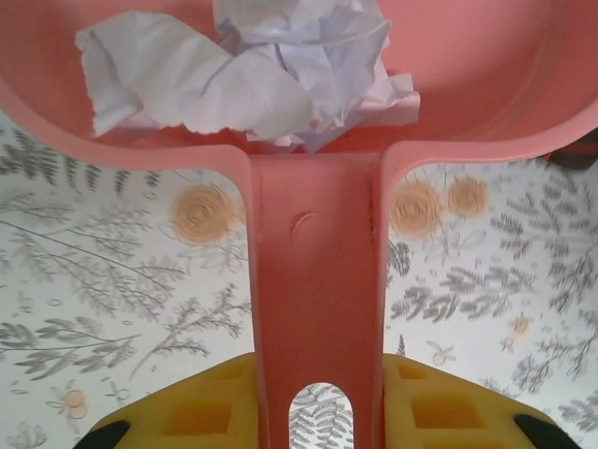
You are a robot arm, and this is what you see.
Which would the camera see as farther away: the dustpan handle at column 315, row 287 or the pan at column 496, row 51?
=> The pan
I'd like to know the distance between the pan at column 496, row 51 and the spot at pixel column 38, row 420. Roughly is fine.
=> 308 mm
What's the distance to the spot at pixel column 68, row 187 from the camera position? Roughly is fine.
=> 273 mm
